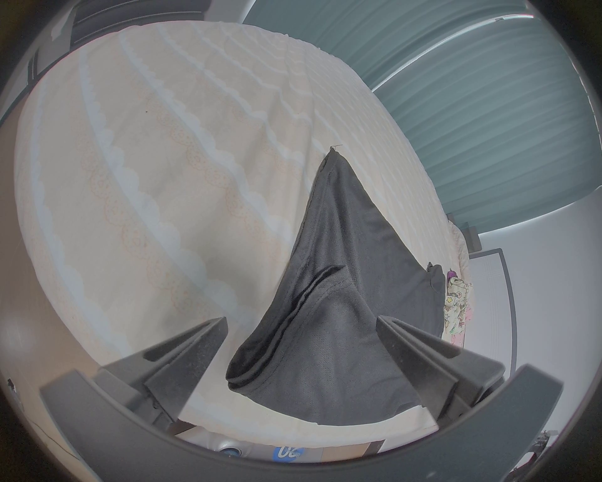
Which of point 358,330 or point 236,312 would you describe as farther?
point 358,330

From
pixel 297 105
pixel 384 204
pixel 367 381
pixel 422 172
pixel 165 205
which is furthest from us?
pixel 422 172

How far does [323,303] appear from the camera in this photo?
15.0cm

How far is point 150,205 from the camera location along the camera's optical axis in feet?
0.294

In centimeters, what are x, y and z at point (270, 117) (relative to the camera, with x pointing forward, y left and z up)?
(17.7, 3.8, 15.9)

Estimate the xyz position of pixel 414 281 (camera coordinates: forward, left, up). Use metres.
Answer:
(0.303, -0.247, -0.088)

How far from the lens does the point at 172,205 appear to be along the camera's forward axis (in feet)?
0.325

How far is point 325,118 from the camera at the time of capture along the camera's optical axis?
0.870 ft

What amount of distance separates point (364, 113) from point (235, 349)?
67.7 centimetres

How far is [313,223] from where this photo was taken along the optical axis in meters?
0.173

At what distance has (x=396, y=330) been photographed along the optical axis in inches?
2.79

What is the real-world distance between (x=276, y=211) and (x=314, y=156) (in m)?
0.113

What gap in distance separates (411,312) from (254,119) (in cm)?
41.5

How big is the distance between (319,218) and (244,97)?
18.6 cm

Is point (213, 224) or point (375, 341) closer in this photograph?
point (213, 224)

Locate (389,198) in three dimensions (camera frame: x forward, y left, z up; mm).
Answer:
(335, -202, 97)

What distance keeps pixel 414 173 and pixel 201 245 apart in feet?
2.826

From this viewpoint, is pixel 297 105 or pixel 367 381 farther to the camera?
pixel 297 105

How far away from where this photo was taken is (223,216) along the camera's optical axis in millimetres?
121

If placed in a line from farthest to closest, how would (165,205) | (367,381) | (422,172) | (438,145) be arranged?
(438,145), (422,172), (367,381), (165,205)

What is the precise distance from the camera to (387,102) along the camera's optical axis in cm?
100.6

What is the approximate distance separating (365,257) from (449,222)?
1609 mm

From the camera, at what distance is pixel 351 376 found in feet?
0.481
